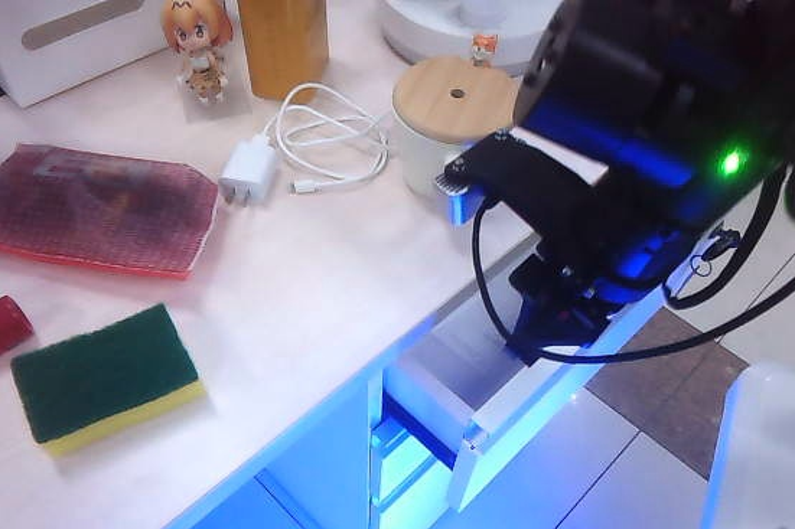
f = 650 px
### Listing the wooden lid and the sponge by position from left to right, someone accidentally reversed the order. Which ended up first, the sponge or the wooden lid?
the wooden lid

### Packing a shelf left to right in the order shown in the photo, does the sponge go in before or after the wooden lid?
before

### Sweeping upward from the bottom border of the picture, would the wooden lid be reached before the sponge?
no

